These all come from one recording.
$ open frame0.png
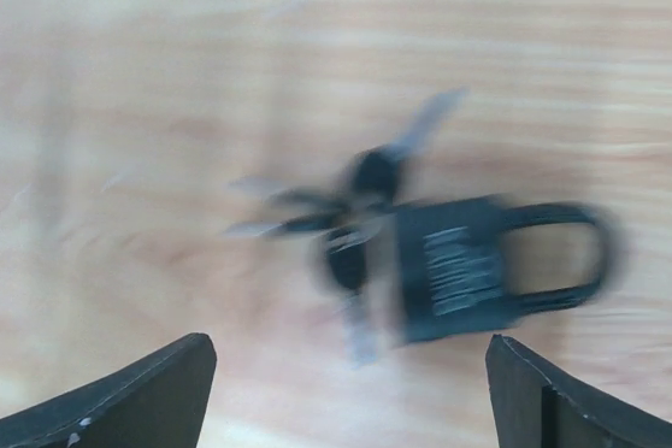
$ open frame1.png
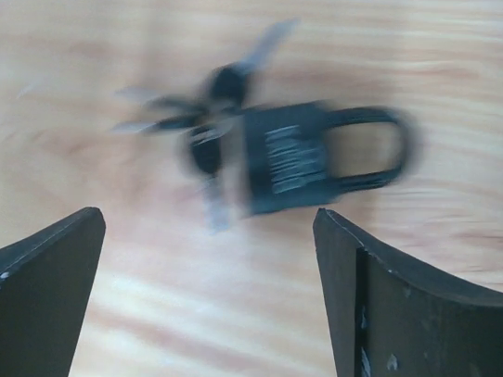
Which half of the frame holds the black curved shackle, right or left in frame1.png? right
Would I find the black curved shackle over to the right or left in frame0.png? right
